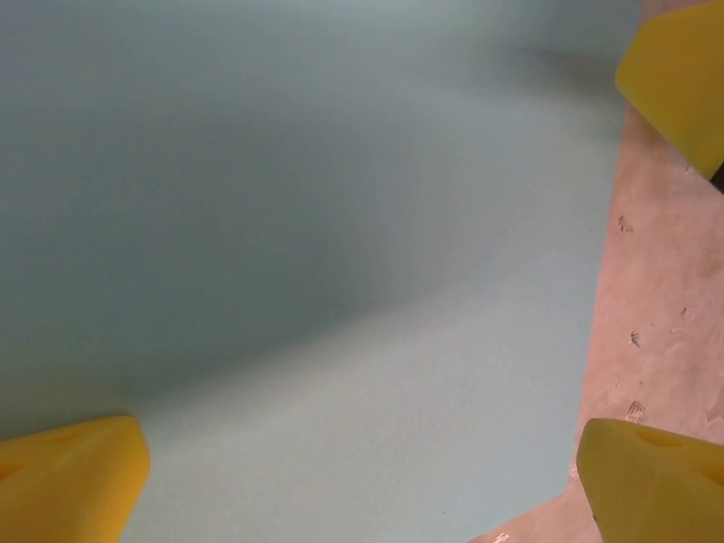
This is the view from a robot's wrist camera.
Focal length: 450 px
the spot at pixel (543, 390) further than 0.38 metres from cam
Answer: no
